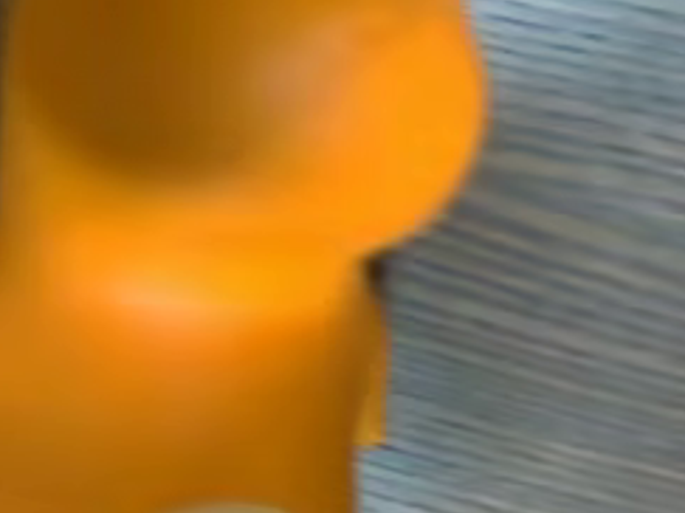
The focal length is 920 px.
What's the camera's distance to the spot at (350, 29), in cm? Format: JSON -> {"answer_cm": 9}
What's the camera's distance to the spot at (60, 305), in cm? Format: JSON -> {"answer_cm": 11}
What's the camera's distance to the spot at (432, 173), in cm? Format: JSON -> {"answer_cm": 10}
